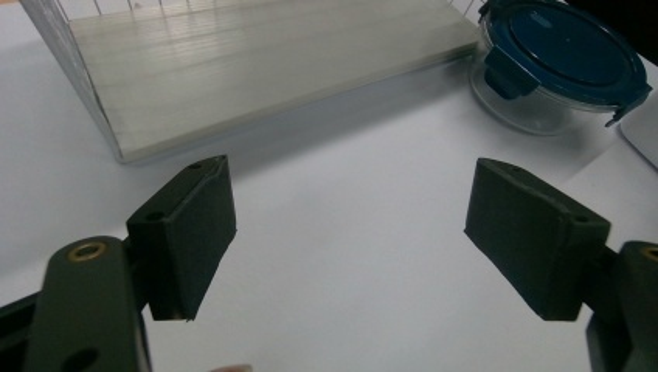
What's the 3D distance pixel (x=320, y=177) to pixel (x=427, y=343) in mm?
Somewhere around 134 mm.
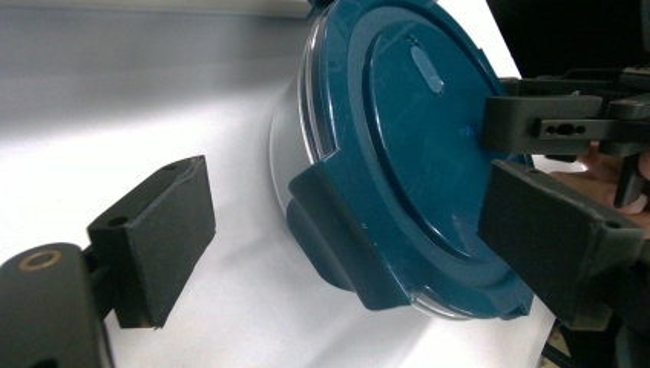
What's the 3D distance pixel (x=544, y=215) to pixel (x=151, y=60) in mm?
Somewhere around 152 mm.
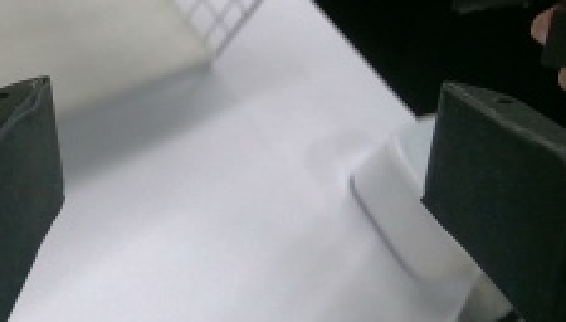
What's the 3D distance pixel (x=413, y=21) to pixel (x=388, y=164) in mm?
Somewhere around 767 mm.
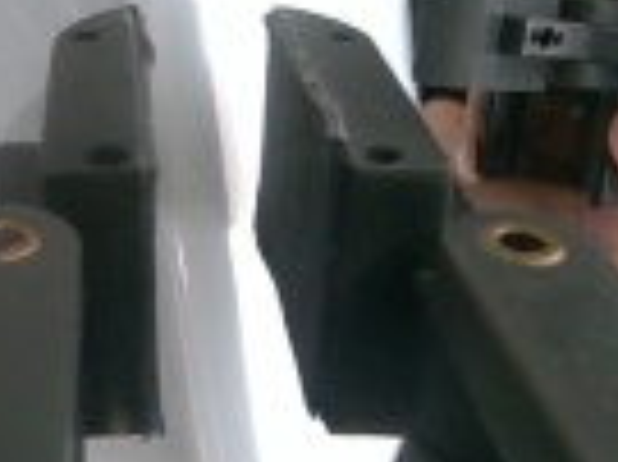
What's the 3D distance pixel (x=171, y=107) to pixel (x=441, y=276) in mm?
Somewhere around 49 mm.
